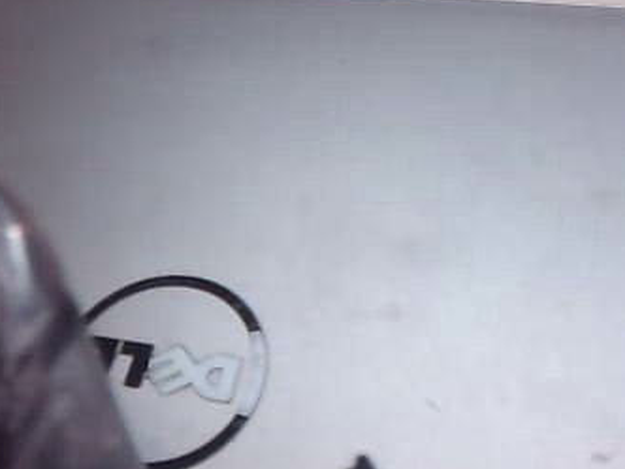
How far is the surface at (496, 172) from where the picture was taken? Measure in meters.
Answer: 0.184
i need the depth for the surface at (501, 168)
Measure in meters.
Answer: 0.185
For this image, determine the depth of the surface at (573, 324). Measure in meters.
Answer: 0.162
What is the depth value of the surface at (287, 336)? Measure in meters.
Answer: 0.165
